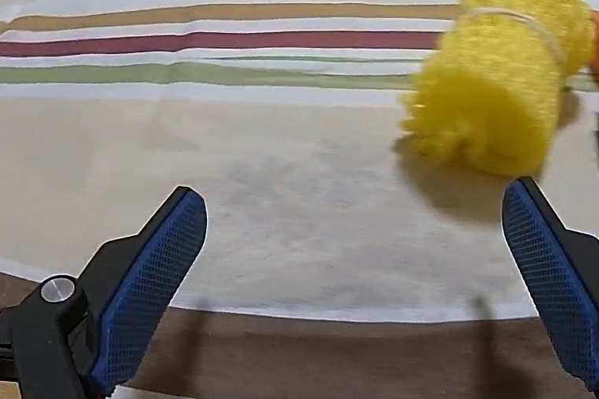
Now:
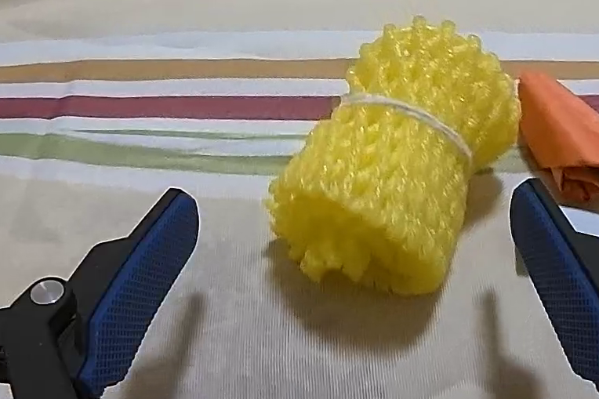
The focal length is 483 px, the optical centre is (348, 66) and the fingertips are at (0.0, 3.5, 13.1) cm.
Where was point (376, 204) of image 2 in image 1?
[506, 75]
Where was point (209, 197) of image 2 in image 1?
[339, 105]
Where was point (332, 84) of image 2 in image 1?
[435, 22]
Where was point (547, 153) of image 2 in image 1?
out of view
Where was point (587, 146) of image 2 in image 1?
out of view
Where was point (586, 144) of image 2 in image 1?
out of view
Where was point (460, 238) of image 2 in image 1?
[554, 136]
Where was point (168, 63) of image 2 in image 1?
[285, 6]
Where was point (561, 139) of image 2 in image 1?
out of view
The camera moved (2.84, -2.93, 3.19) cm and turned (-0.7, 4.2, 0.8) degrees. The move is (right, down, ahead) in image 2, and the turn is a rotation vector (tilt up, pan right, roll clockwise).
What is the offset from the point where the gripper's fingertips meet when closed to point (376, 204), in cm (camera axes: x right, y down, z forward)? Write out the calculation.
Match in image 1: (506, 75)
Lens distortion: small
With the camera's turn undone = (506, 75) rotated by (0.7, -4.2, -0.8) degrees = (468, 67)
Disparity in y = 67 - 204 = -137 px
Pixels from centre = 67 - 66 = 1 px
Depth = (focal length * move down - pixels from centre * move ahead) / disparity = (483 * (-2.93) - 1 * 3.19) / (-137) = (-1415.19 - 3.19) / (-137) = -1418.38 / (-137) = 10.4 cm
Right of the camera = (x - centre x) * depth / focal length = (376 - 348) * 10.4 / 483 = 0.6 cm
Down from the camera = (y - centre y) * depth / focal length = (204 - 66) * 10.4 / 483 = 3.0 cm
Offset = (right, down, depth) - fingertips = (0.6, 3.0, 10.4) - (0.0, 3.5, 13.1) = (0.6, -0.5, -2.7) cm
Is that point where the fingertips would close? maybe
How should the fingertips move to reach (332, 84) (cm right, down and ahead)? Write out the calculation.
Match in image 1: (435, 22)
Lens distortion: small
With the camera's turn undone = (435, 22) rotated by (0.7, -4.2, -0.8) degrees = (398, 16)
Disparity in y = 16 - 84 = -68 px
Pixels from centre = 16 - 66 = -50 px
Depth = (focal length * move down - pixels from centre * move ahead) / disparity = (483 * (-2.93) - (-50) * 3.19) / (-68) = (-1415.19 - (-159.5)) / (-68) = -1255.69 / (-68) = 18.5 cm
Right of the camera = (x - centre x) * depth / focal length = (332 - 348) * 18.5 / 483 = -0.6 cm
Down from the camera = (y - centre y) * depth / focal length = (84 - 66) * 18.5 / 483 = 0.7 cm
Offset = (right, down, depth) - fingertips = (-0.6, 0.7, 18.5) - (0.0, 3.5, 13.1) = (-0.6, -2.8, 5.4) cm
Is that point where the fingertips would close? no
